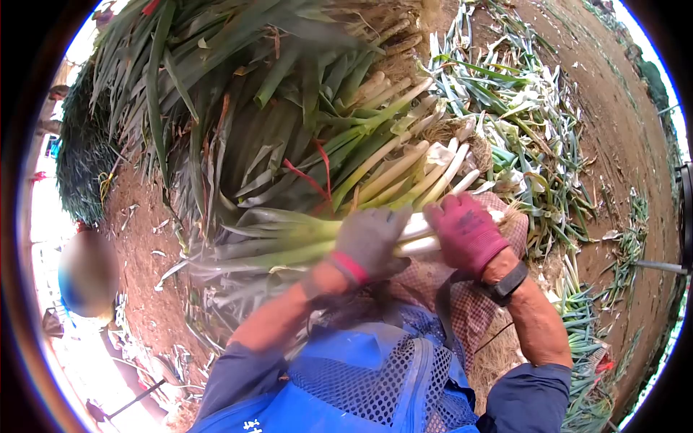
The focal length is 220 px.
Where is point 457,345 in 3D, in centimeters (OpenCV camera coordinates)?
(18.8, 24.6, 35.0)

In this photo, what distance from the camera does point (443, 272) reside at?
0.444 meters

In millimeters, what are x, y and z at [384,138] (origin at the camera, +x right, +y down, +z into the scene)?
(58, -206, 529)

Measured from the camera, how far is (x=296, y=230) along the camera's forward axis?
0.393 m

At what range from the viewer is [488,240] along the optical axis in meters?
0.264

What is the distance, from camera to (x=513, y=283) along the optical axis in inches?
9.02

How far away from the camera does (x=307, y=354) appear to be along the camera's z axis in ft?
0.881

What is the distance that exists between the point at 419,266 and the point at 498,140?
554 millimetres

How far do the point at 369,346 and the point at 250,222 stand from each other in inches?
13.66

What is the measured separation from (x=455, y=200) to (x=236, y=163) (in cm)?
44.1

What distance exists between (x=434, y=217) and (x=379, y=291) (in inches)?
7.77

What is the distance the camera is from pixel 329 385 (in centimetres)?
19.6

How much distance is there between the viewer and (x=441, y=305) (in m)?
0.375

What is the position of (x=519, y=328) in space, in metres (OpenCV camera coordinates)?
(0.225, 0.155, 0.226)

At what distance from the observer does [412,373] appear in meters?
0.186

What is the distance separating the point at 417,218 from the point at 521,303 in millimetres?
206

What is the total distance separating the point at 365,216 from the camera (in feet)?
1.089
